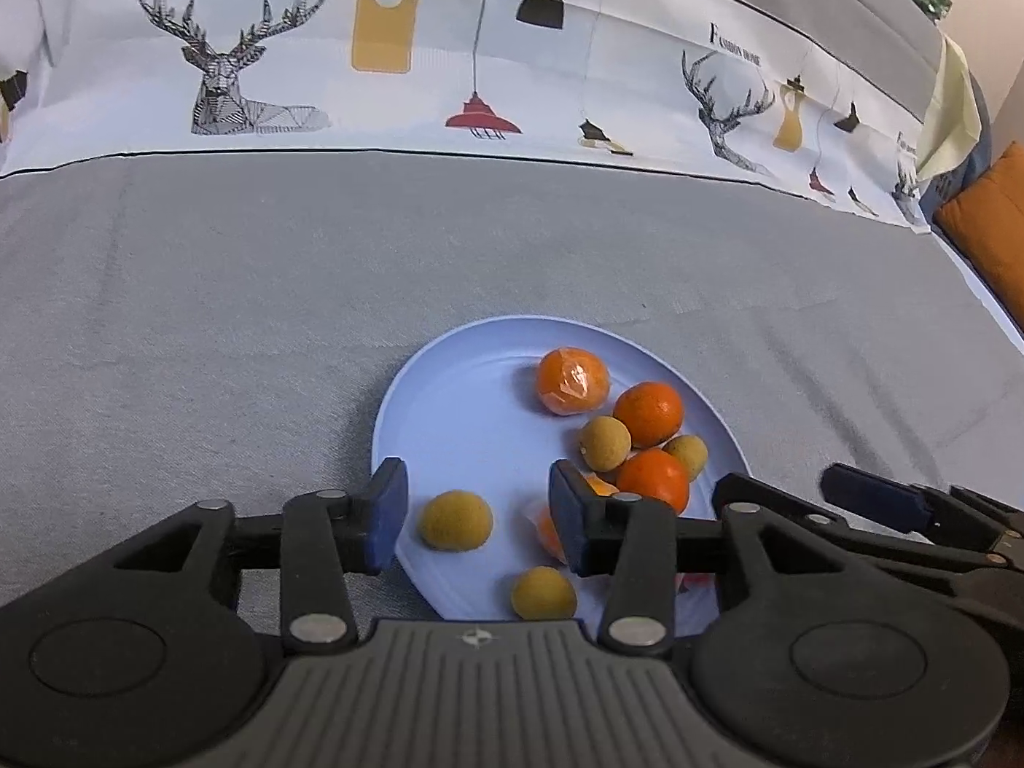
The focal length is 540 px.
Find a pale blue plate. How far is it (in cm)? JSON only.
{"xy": [462, 414], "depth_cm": 27.0}
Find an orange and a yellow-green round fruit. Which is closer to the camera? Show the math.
Orange: pixel (649, 411), depth ≈ 27.0 cm
Yellow-green round fruit: pixel (458, 519), depth ≈ 21.0 cm
Compare the depths: 21.0 < 27.0
Closer to the camera: yellow-green round fruit
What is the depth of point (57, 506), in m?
0.173
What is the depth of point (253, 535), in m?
0.088
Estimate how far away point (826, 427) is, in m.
0.342
